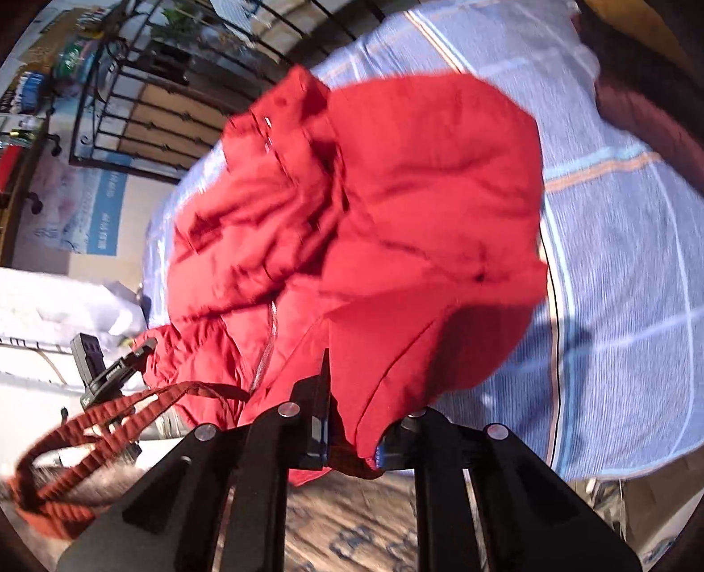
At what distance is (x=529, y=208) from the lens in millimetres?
168

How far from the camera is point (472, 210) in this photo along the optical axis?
0.18 meters

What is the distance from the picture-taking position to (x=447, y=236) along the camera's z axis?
0.19 metres

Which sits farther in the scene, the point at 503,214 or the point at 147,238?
the point at 147,238

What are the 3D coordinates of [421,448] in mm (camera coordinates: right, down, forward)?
(20, 46, 65)

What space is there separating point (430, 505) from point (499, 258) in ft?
0.56

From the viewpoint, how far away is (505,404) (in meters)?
0.18

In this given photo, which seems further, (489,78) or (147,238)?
(147,238)

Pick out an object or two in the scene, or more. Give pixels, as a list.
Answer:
- rust-red knitted strap [83,425]
- tripod clamp [101,372]
- silver zipper [272,336]
- sheet [618,265]
- patterned rug [351,523]

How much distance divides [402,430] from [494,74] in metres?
0.34

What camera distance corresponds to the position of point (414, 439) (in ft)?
0.24

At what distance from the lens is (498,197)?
0.567 ft

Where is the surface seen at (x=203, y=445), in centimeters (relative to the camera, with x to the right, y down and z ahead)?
(-4.2, 4.6, 6.0)

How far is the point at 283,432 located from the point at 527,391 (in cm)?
19.7

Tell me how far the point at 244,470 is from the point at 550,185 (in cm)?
27.5

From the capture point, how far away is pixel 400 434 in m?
0.07

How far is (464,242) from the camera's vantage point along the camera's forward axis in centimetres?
18.5

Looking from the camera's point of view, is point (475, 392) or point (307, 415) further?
point (475, 392)
